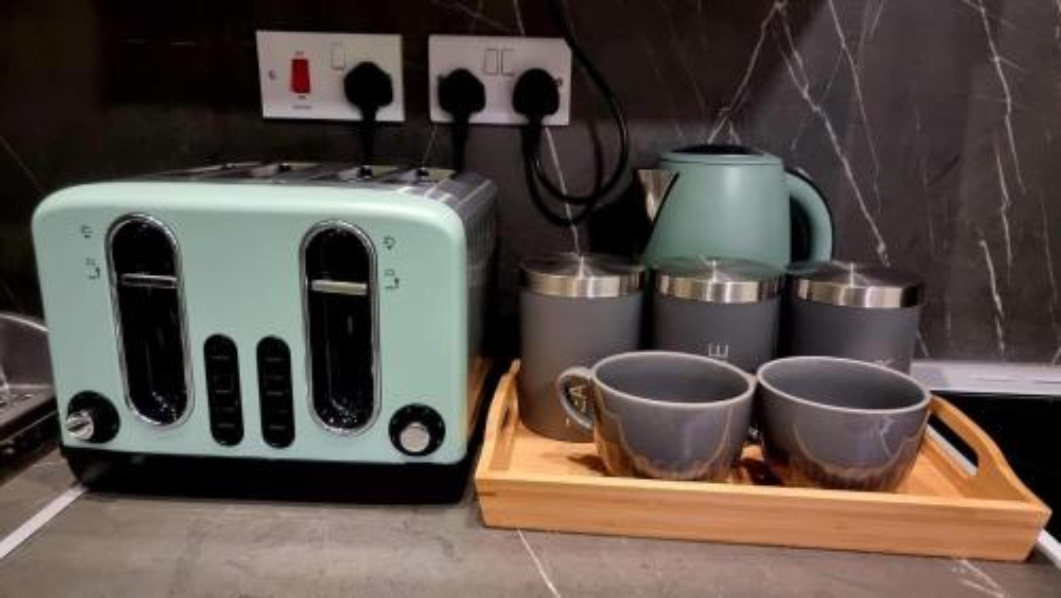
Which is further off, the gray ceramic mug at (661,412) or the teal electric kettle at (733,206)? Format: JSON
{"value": "teal electric kettle"}
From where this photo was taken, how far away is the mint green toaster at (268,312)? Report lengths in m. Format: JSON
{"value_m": 0.700}
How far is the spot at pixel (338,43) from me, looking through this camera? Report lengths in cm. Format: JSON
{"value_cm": 94.4}
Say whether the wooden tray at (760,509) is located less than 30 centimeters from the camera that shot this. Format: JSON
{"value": false}
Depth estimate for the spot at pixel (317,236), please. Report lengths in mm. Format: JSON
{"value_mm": 687}
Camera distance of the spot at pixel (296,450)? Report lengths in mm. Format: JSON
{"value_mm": 724}
